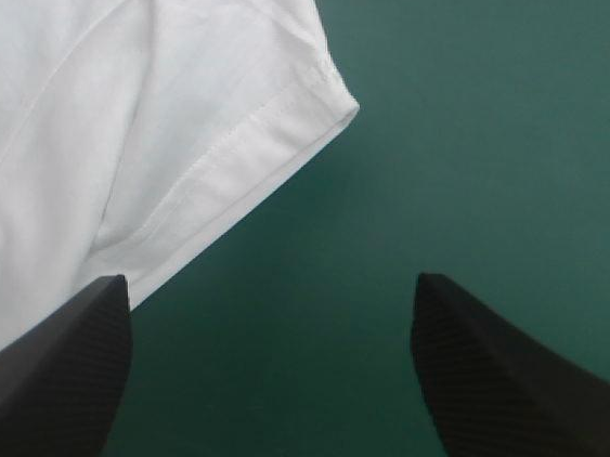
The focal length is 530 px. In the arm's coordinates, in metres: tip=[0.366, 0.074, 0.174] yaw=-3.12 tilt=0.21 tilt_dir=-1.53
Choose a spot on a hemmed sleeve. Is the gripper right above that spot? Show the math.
Hemmed sleeve: pixel (242, 143)
Spot straight below the gripper: (265, 212)
Offset right in the image ≈ -0.010 m
Offset up in the image ≈ 0.029 m
Image right, in the arm's axes = (cos(yaw), sin(yaw)) = (cos(-3.12), sin(-3.12)) = (-1.000, -0.022)
Image up, in the arm's axes = (-sin(yaw), cos(yaw)) = (0.022, -1.000)
Move = offset right × image right + offset up × image up = -0.010 × (-1.000, -0.022) + 0.029 × (0.022, -1.000) = (0.011, -0.029) m
New position = tip + move = (0.366, 0.074) + (0.011, -0.029) = (0.377, 0.045) m
Length of the move = √(0.011² + (-0.029)²) = 0.031 m
Lined up (within 0.02 m)? 0.031 ≥ 0.02, so no
